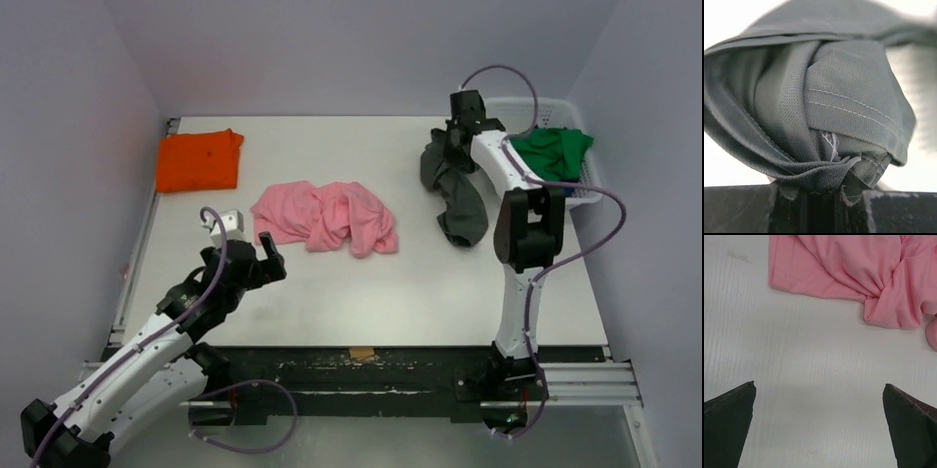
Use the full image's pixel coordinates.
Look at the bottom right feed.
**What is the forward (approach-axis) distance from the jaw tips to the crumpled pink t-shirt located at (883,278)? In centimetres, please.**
17.6 cm along the approach axis.

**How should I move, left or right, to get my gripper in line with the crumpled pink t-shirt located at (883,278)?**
Pretty sure it's right.

